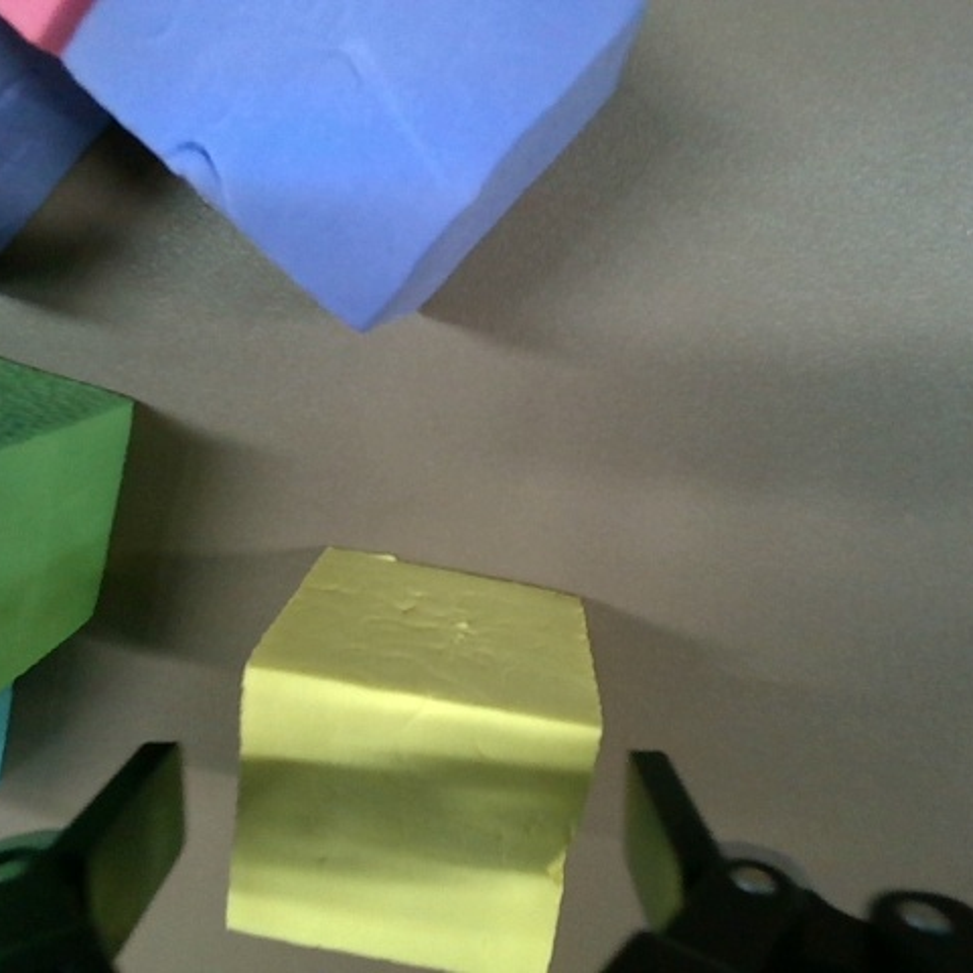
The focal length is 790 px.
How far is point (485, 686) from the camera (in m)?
0.141
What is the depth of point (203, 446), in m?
0.187
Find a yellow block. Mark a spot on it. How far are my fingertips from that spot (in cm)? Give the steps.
Where the fingertips would meet: pixel (405, 792), depth ~ 16.4 cm
Yellow block: pixel (414, 775), depth ~ 13.7 cm
Ahead = object depth - fingertip depth = 13.7 - 16.4 = -2.7 cm
Right of the fingertips ~ 0.3 cm
Down from the fingertips ~ -1.3 cm
Straight-line distance = sqrt(ahead**2 + right**2 + down**2) = sqrt((-2.7)**2 + 0.3**2 + (-1.3)**2) = 3.0 cm
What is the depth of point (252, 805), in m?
0.142
